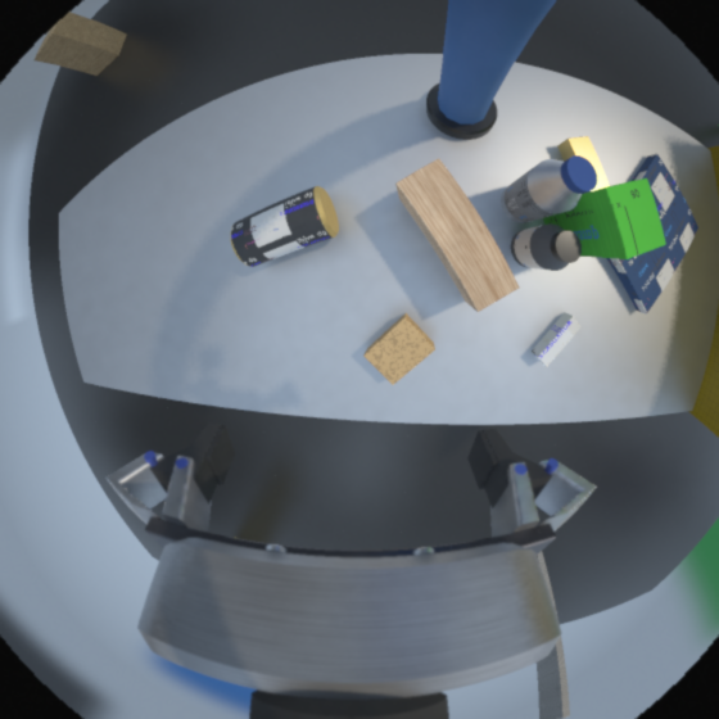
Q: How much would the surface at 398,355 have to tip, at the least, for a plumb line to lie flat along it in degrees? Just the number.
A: 90
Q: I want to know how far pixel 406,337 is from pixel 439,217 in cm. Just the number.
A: 14.4
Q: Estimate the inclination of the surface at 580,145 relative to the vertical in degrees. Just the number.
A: 89
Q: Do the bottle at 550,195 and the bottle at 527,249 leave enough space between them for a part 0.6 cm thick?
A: Yes
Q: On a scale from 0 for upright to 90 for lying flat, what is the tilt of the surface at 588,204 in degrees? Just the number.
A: 0
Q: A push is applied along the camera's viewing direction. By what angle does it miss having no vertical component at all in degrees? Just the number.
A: 67
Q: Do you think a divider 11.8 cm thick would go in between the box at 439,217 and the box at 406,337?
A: No
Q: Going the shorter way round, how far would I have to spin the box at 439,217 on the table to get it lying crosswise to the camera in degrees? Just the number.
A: 56
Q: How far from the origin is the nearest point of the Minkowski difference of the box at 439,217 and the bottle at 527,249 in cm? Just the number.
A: 3.3
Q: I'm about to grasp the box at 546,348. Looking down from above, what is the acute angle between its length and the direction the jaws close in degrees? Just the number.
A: 55
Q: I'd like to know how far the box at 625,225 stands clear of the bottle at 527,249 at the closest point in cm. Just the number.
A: 1.2
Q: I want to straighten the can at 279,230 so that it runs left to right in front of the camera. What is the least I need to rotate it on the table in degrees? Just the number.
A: 15
